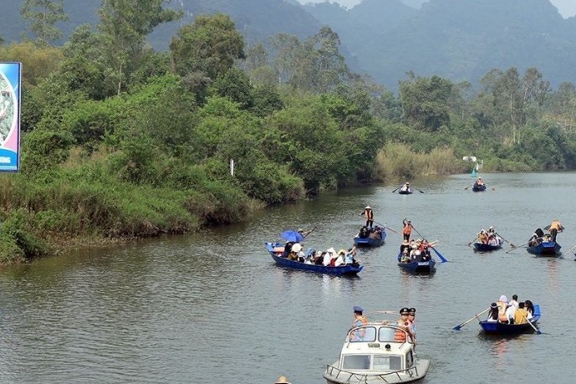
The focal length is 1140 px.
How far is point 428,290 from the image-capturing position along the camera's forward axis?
46006 millimetres

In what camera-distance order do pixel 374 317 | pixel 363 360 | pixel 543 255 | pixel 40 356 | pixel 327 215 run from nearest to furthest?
pixel 363 360, pixel 40 356, pixel 374 317, pixel 543 255, pixel 327 215

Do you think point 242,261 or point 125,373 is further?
point 242,261

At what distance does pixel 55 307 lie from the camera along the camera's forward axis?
133 feet

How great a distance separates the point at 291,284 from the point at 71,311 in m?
10.9

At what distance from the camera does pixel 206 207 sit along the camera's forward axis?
67861 mm

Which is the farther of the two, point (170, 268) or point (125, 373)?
point (170, 268)

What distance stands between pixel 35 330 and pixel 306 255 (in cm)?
1741

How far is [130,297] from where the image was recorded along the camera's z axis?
4309 centimetres

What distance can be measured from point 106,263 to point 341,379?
2563 centimetres

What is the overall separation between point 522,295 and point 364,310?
26.2 feet

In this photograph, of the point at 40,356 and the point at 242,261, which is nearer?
the point at 40,356

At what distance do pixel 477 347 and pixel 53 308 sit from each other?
15.1 meters

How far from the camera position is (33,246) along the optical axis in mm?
50973

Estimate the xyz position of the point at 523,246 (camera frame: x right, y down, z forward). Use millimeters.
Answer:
(12908, 2967, 61964)

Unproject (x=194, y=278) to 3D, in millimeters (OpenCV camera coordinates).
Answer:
(-3952, 3643, 48316)

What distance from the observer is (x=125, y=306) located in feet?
135

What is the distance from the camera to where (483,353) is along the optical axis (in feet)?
113

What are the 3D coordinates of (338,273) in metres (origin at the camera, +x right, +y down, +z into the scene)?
(2.24, 3.60, 50.06)

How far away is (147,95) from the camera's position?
7881cm

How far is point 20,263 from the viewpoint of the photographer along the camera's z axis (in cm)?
4923

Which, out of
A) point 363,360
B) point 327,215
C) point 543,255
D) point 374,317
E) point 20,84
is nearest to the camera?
point 363,360

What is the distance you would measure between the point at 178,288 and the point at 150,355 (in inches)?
468
